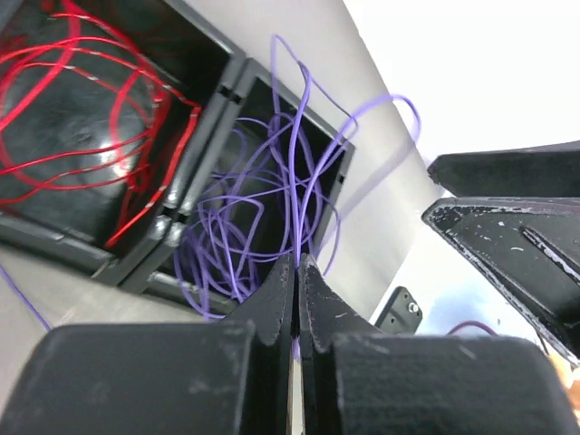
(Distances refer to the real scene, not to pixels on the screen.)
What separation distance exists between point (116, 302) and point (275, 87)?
0.201m

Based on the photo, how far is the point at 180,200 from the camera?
8.53 inches

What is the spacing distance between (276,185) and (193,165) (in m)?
0.128

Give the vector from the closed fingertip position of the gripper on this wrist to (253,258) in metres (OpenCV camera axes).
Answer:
(-0.035, 0.014, 0.144)

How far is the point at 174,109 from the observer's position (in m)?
0.288

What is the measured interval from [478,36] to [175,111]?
1.152ft

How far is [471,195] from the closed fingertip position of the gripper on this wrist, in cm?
11.0

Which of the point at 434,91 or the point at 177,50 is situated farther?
the point at 434,91

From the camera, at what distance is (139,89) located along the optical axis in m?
0.273

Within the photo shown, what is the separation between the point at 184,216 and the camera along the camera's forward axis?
0.219m

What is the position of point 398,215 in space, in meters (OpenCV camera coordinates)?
(0.141, -0.004, 0.481)

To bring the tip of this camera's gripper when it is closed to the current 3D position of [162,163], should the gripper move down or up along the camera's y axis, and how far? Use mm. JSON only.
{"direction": "up", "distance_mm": 57}

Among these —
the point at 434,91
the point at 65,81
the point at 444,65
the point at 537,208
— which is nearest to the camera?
the point at 537,208

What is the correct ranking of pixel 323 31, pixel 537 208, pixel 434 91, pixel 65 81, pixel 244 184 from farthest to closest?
1. pixel 434 91
2. pixel 323 31
3. pixel 244 184
4. pixel 65 81
5. pixel 537 208

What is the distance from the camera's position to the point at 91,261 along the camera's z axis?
0.222 m

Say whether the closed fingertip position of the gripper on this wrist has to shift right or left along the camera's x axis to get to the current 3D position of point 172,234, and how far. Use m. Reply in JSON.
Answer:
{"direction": "left", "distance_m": 0.075}

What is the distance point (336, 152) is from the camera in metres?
0.303

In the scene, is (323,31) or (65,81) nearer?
(65,81)

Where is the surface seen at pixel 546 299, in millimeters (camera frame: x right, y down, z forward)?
(103, 33, 142)

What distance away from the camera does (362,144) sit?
0.435 meters

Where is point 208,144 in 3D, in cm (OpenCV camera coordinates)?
(-5.5, -4.7, 22.7)

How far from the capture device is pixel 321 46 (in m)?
0.393

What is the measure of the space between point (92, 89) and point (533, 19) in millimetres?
425

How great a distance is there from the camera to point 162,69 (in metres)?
0.283

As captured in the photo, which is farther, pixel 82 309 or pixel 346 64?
pixel 346 64

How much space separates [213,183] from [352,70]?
0.234m

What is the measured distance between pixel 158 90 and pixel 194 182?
111 millimetres
